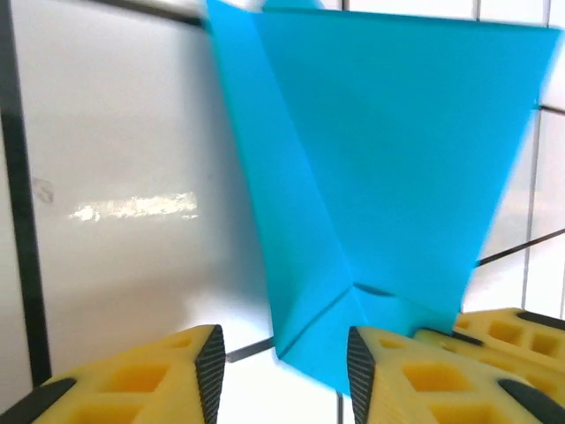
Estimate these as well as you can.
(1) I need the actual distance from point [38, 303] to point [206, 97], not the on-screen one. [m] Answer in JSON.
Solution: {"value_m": 0.066}
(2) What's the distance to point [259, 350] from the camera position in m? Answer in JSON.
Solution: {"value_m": 0.119}
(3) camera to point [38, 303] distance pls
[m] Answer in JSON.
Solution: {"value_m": 0.079}
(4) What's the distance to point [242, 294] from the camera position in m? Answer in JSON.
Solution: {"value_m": 0.112}
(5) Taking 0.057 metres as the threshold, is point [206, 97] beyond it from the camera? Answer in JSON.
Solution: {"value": true}
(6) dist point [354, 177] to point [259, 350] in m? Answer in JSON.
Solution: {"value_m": 0.066}
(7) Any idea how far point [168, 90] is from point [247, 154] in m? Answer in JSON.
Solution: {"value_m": 0.027}
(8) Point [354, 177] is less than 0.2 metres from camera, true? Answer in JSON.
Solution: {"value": true}
